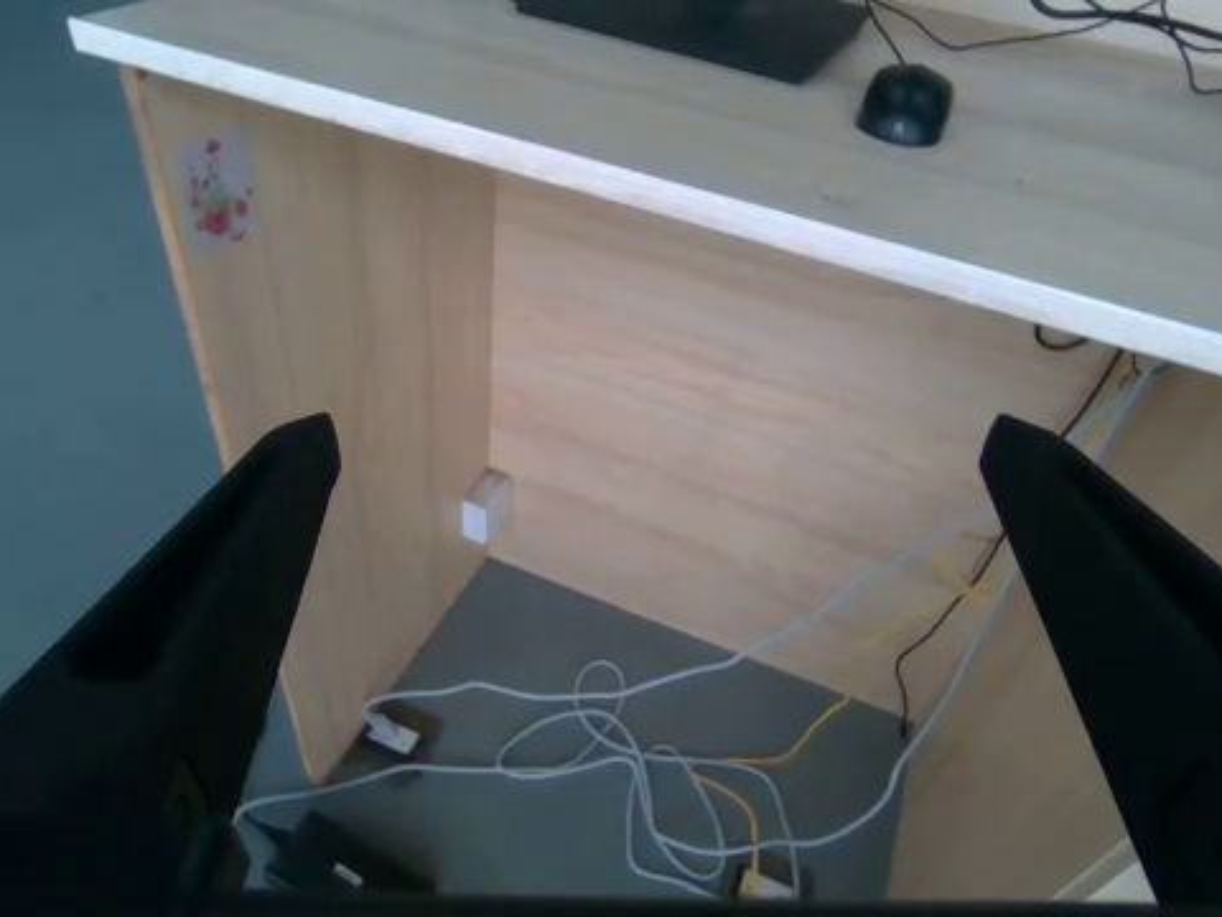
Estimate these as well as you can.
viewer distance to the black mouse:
48.2 centimetres
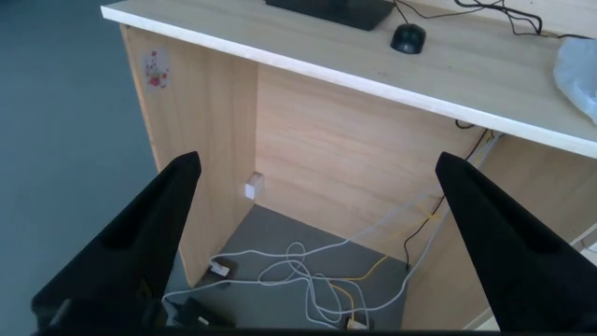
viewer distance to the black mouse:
47.5 centimetres
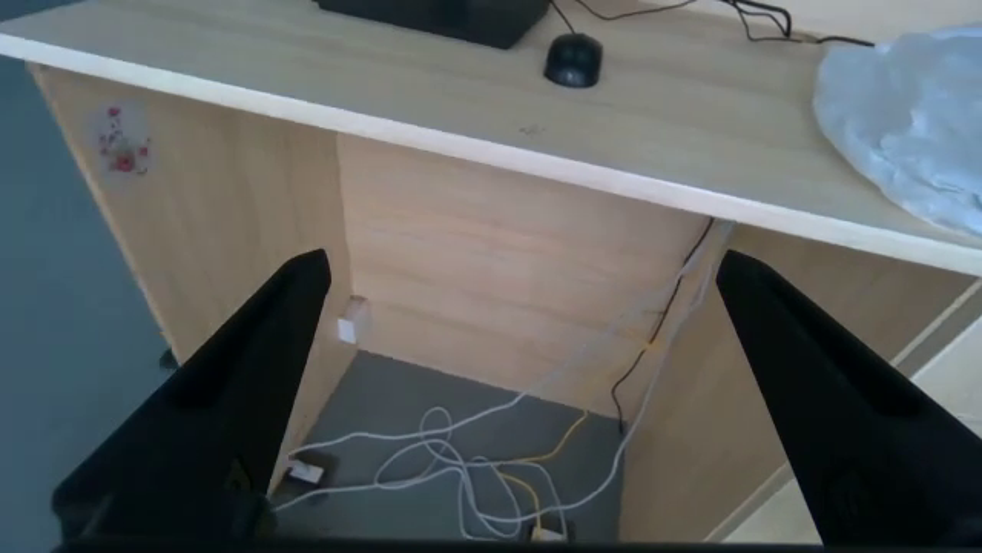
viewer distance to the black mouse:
45.3 centimetres
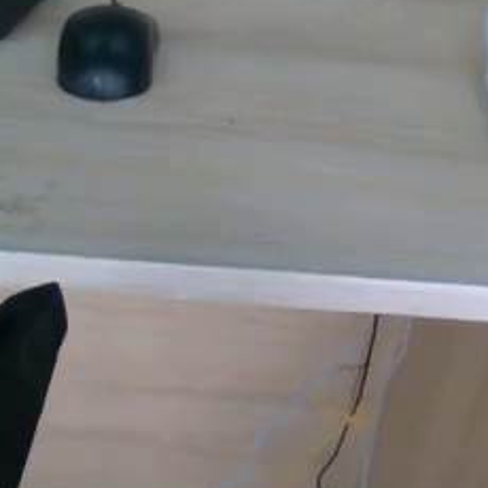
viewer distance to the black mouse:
38.7 centimetres
